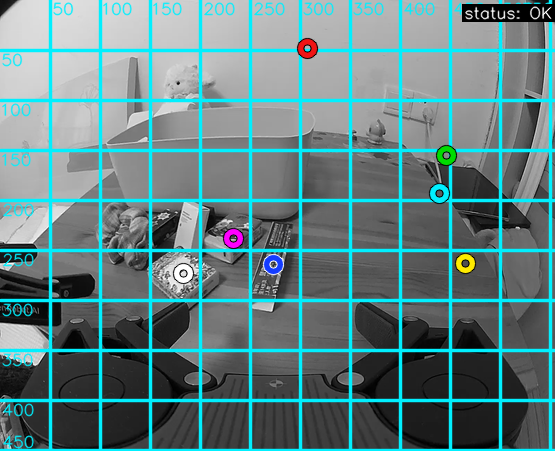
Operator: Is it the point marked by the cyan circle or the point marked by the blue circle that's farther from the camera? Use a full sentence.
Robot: Of the point marked by the cyan circle and the point marked by the blue circle, the one farther from the camera is the point marked by the cyan circle.
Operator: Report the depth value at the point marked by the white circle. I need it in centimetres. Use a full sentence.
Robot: By my estimate, the point marked by the white circle is 24.0 cm from the camera.
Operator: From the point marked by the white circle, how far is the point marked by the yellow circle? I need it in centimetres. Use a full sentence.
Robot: Measured point to point, the point marked by the white circle and the point marked by the yellow circle are 34.9 cm apart.
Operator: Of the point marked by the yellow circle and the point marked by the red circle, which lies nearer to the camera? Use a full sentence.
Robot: Of the point marked by the yellow circle and the point marked by the red circle, the lower depth value goes to the point marked by the yellow circle.
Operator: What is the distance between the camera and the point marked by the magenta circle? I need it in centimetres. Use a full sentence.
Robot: In this image, the depth of the point marked by the magenta circle is roughly 28.5 cm.
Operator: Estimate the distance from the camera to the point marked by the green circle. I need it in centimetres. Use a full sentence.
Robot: From where the picture was taken, the point marked by the green circle is about 68.5 cm away.
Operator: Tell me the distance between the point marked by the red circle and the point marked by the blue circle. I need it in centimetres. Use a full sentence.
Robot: Between the point marked by the red circle and the point marked by the blue circle, the distance is 66.0 cm.
